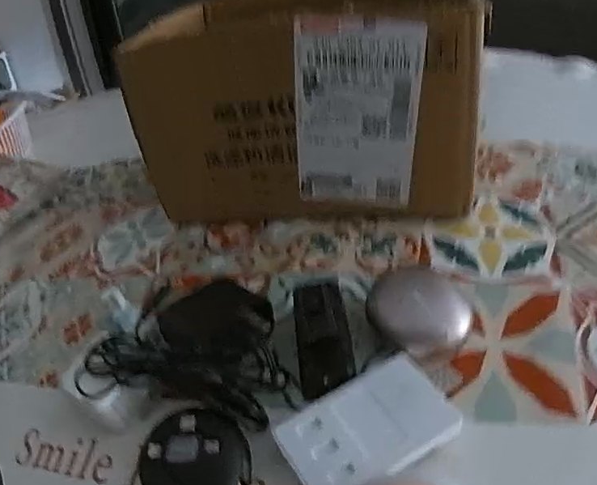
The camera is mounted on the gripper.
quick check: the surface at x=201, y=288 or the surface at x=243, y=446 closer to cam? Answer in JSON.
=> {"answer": "surface at x=243, y=446"}
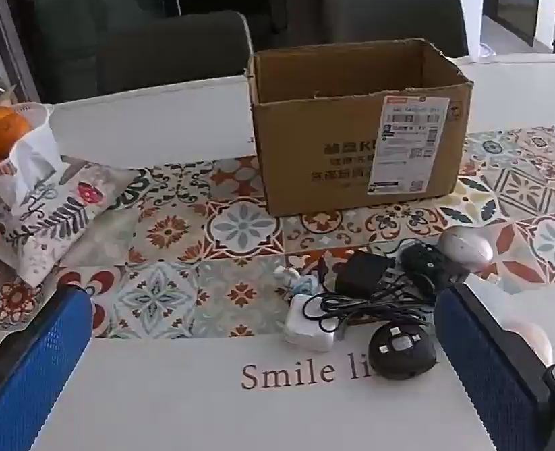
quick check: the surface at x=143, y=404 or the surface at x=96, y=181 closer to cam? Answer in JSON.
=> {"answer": "surface at x=143, y=404"}
